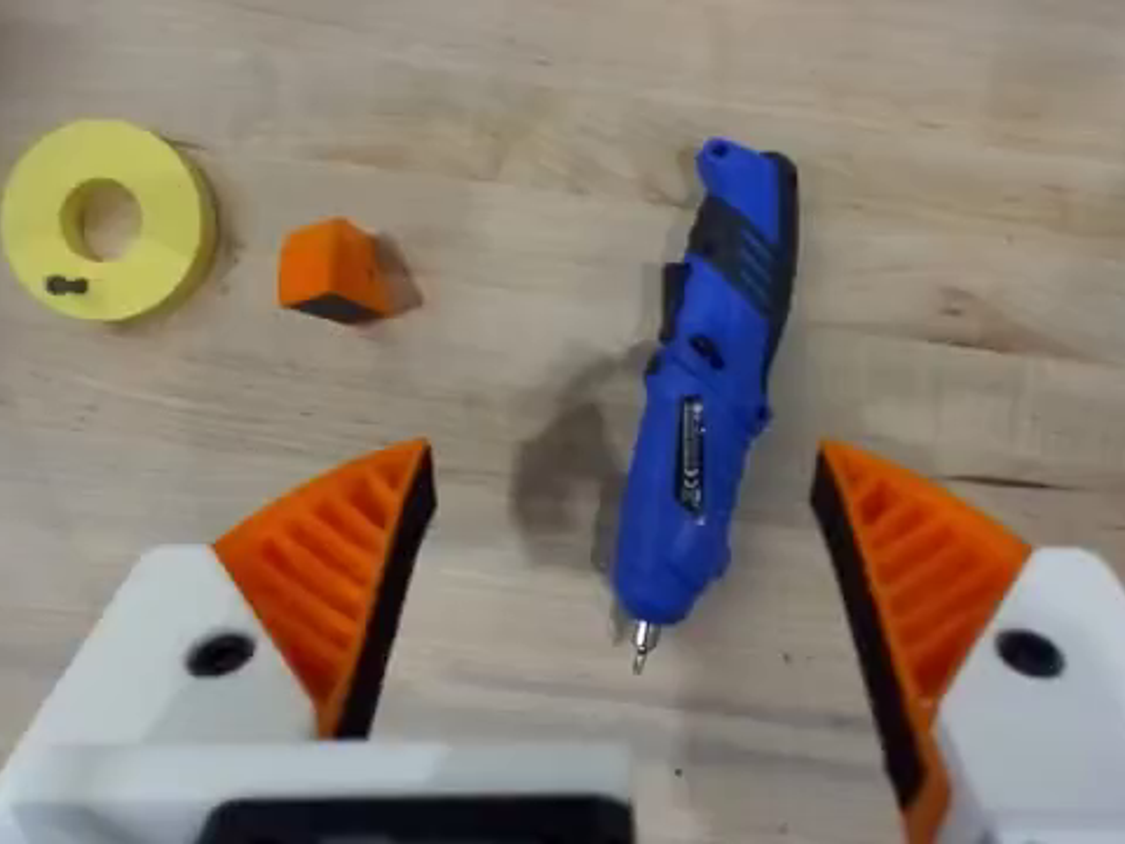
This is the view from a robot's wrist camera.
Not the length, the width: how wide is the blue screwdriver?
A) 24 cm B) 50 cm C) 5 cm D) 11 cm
C
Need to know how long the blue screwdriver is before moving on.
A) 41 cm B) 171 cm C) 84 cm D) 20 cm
D
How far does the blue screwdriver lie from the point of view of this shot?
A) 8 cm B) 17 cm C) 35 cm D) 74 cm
C
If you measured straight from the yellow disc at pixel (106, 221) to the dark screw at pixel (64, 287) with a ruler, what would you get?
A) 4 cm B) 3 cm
A
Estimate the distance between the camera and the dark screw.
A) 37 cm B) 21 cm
A
